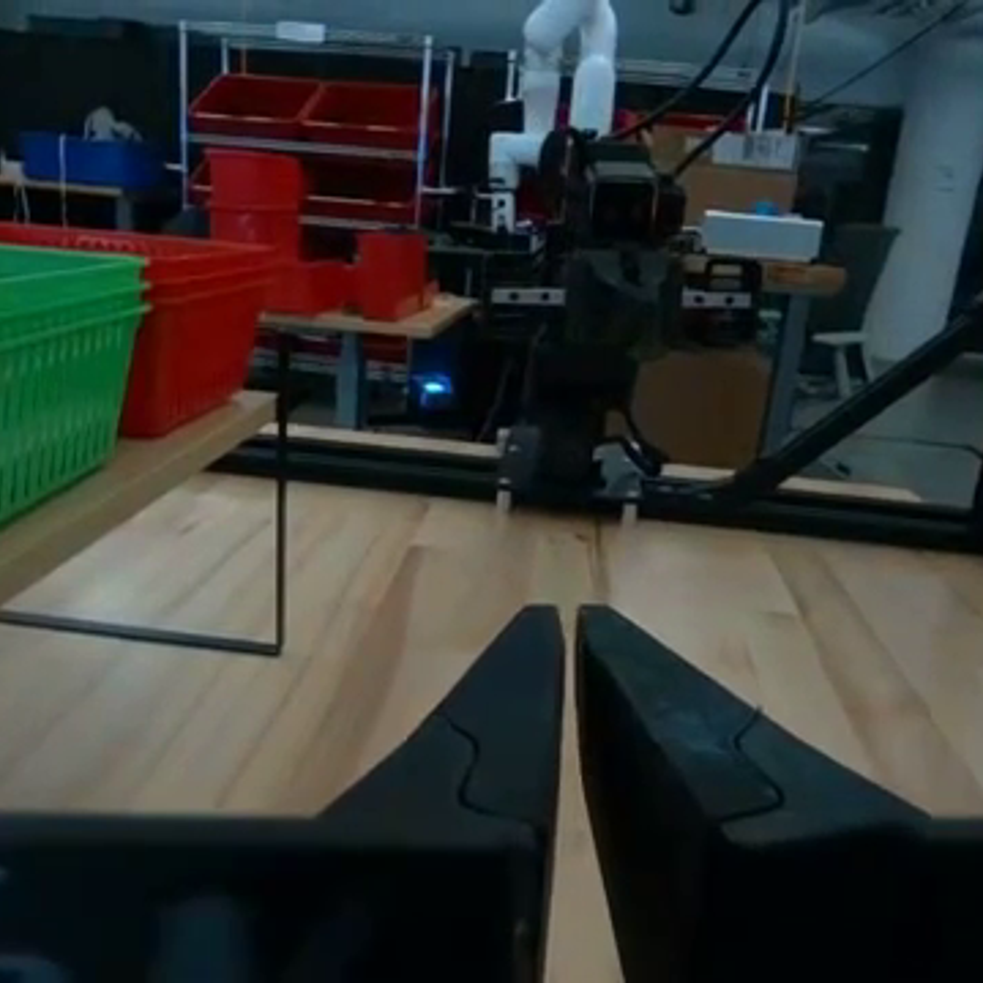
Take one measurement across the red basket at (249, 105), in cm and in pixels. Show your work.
Physical size ≈ 59.4 cm
Edges: (196, 101), (304, 110)
Apparent size = √((304 - 196)² + (110 - 101)²) = 108 px
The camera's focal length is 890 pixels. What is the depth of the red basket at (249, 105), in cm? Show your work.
Distance from the camera = focal length · physical size / apparent size = 890 · 59.4 / 108 = 489.5 cm
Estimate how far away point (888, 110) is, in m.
4.914
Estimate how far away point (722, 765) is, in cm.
6.7
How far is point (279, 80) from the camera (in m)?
4.790
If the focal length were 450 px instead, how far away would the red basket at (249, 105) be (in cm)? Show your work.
Distance from the camera = focal length · physical size / apparent size = 450 · 59.4 / 108 = 247.5 cm
